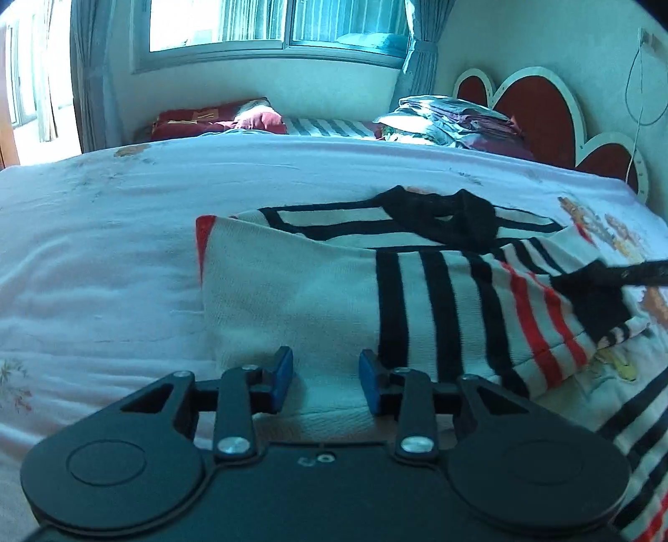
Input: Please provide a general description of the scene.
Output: The photo shows a bedroom in which a garment is laid out on a white sheet with a faint printed pattern. A dark gripper is visible in the foreground. In the background there are a window with curtains, a pile of folded fabric and a red and white headboard.
Input: Report the depth value at the striped sweater located at (x=334, y=287).
Output: 199 mm
Input: the depth at the spot at pixel (x=385, y=222)?
Output: 288 mm
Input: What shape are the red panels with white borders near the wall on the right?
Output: The panels have rounded, heart-like shapes.
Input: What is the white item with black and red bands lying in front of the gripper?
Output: It is a striped knitted garment that resembles a sweater.
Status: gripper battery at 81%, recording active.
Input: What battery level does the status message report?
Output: 81%
